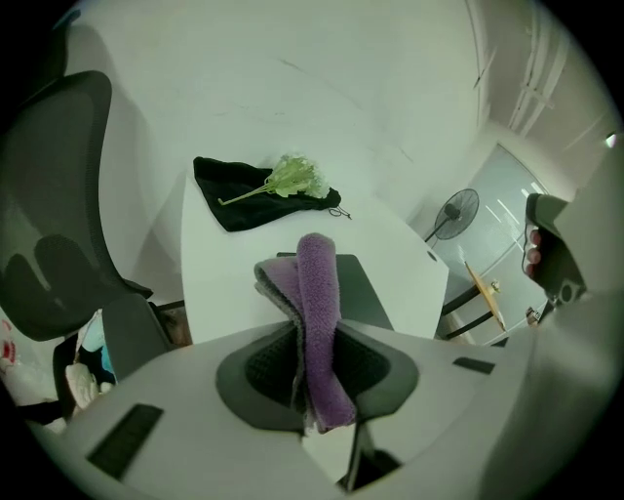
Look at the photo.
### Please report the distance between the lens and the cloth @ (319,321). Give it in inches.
It's about 3.7 inches away.

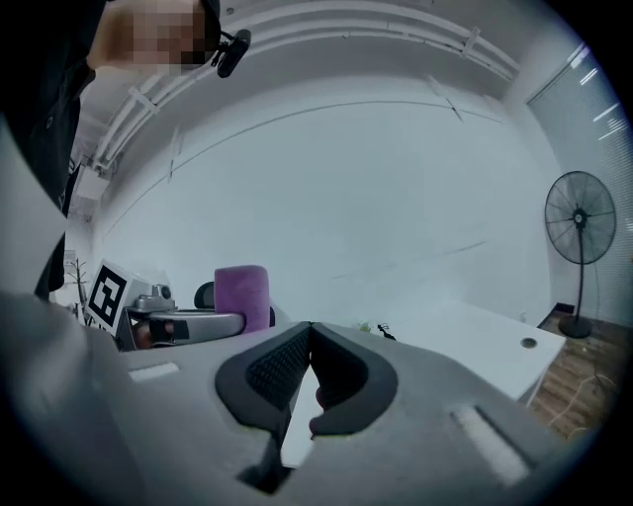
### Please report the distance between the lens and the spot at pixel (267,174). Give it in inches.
It's about 31.3 inches away.

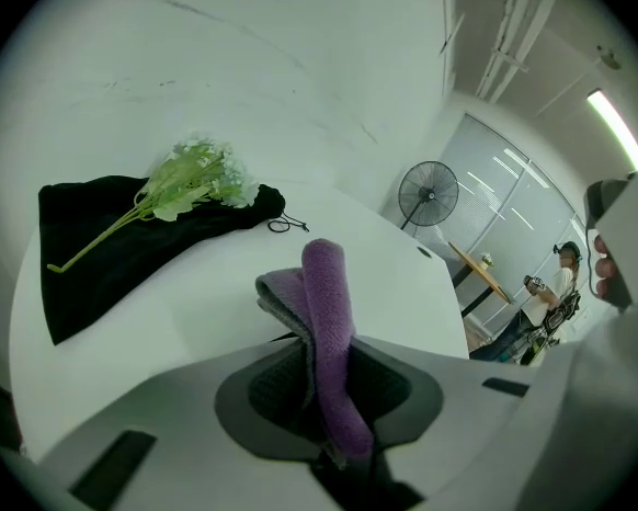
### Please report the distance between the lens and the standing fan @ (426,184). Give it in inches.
It's about 64.2 inches away.

